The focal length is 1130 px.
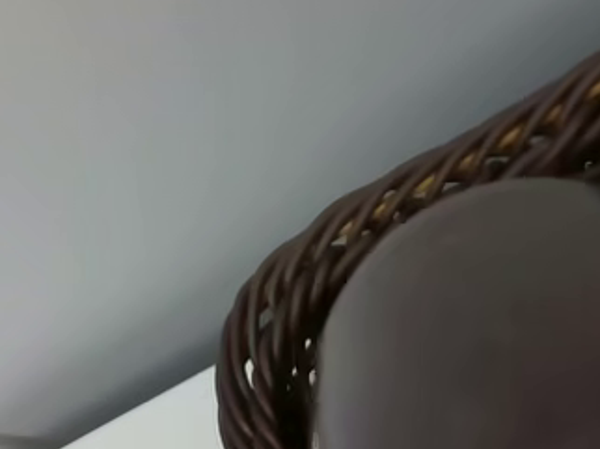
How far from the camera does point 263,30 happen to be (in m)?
0.257

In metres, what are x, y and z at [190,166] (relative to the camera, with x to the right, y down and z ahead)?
(-0.028, -0.015, 0.292)

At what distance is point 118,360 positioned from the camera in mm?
370

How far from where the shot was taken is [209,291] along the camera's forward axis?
1.148 feet

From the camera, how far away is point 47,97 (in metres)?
0.254

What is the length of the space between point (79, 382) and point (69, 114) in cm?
14.1

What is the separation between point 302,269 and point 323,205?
8.4 centimetres

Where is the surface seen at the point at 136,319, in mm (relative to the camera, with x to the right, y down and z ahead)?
(-51, 30, 351)

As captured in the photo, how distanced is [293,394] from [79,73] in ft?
0.277

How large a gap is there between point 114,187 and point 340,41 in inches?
2.72

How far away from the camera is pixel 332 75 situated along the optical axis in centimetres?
27.9

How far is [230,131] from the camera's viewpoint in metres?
0.285

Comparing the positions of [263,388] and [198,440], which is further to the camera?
[198,440]

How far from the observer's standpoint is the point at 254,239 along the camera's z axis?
1.087 feet

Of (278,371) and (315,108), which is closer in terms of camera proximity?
(278,371)

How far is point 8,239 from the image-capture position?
29.6 centimetres

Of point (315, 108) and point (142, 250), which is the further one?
point (142, 250)

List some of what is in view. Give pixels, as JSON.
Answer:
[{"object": "cup", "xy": [567, 403]}]
